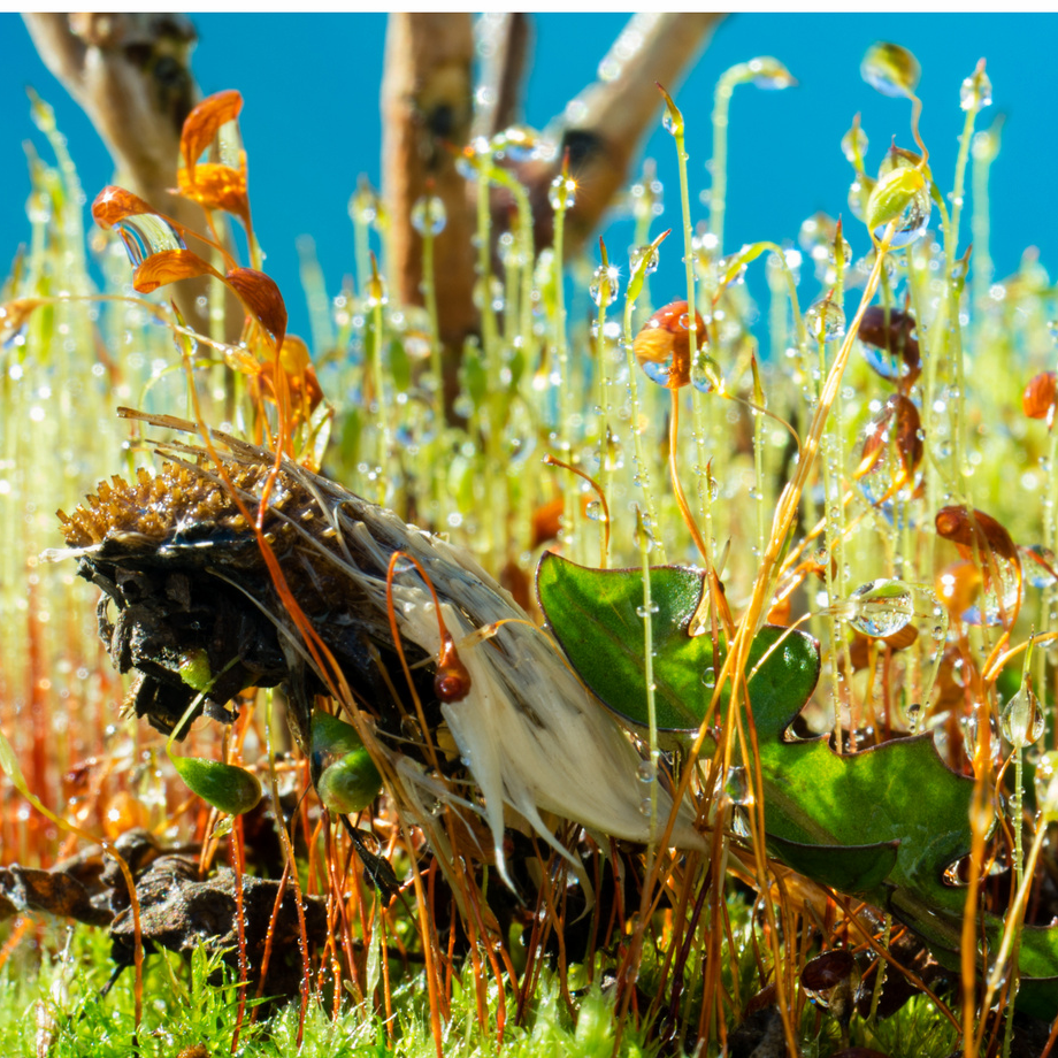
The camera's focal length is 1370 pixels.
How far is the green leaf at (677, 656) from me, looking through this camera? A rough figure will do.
~2 inches.

